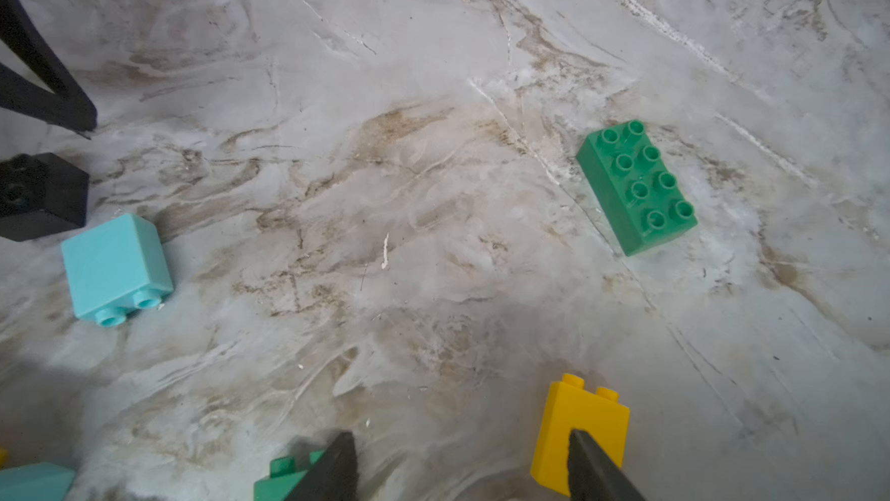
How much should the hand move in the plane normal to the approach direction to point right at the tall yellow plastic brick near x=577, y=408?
It's 5 cm right and 3 cm down in the gripper's frame.
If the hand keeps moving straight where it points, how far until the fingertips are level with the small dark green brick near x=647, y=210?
10 cm from the fingertips.
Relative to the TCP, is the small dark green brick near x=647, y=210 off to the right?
yes
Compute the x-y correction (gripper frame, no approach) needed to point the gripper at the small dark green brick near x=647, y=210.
To center the small dark green brick near x=647, y=210 on the tool axis, the gripper moves 9 cm right and 3 cm up.
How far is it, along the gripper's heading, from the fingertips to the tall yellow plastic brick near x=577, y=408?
About 4 cm, forward only.
